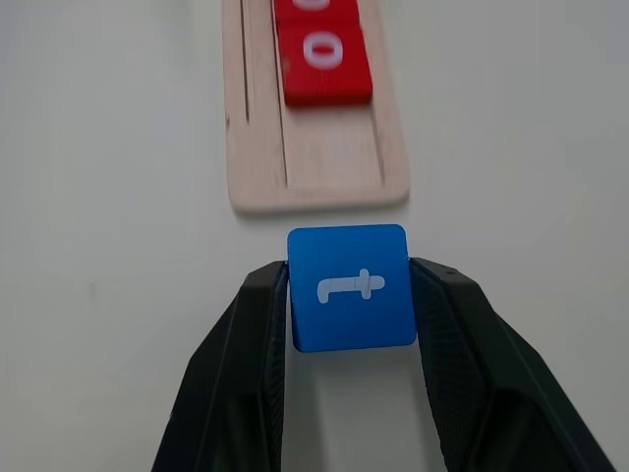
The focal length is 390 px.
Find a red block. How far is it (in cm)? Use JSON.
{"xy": [324, 56], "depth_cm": 13.7}
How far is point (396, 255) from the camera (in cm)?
9.7
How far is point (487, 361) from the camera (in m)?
0.062
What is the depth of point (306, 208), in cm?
13.3
